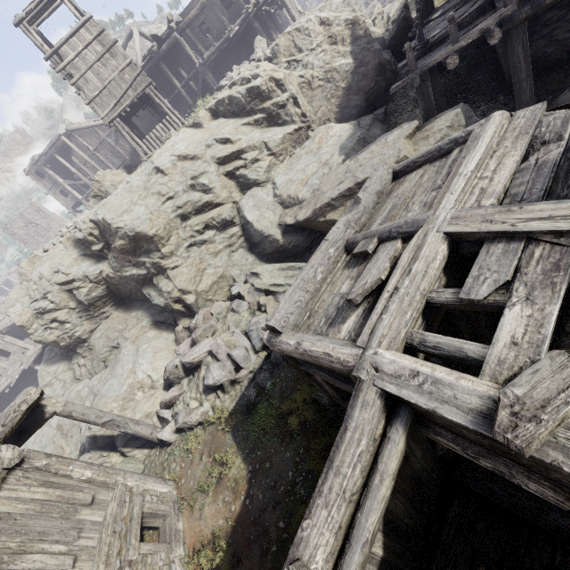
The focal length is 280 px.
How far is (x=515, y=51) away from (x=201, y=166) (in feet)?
35.3

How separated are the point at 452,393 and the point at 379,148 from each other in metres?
8.63

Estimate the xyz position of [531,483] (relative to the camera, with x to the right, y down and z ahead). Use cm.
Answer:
(188, 151, 218)

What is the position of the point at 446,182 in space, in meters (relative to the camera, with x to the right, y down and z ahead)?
(2.41, -1.53, 4.25)

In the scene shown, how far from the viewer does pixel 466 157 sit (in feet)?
14.3

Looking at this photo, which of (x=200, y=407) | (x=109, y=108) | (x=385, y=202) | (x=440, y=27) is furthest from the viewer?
(x=109, y=108)

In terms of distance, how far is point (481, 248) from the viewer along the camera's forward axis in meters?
3.40

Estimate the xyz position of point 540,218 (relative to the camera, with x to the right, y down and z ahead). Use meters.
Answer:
(2.64, -0.69, 2.95)

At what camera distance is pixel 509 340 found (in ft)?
8.23

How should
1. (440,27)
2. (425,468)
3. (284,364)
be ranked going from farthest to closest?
(440,27) → (284,364) → (425,468)

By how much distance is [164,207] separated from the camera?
1200 cm

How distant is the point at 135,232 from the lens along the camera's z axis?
11.1 meters

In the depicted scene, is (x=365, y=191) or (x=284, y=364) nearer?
(x=365, y=191)

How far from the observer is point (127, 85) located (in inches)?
650

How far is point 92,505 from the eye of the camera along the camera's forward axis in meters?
6.17

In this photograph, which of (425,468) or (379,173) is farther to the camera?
(379,173)

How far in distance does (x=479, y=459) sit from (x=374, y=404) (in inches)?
36.6

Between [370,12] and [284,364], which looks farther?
[370,12]

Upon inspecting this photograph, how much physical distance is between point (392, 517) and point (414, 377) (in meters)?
2.05

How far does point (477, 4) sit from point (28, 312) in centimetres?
2139

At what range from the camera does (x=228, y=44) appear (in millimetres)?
19844

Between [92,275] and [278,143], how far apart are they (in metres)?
10.5

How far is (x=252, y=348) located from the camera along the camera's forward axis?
30.6 ft
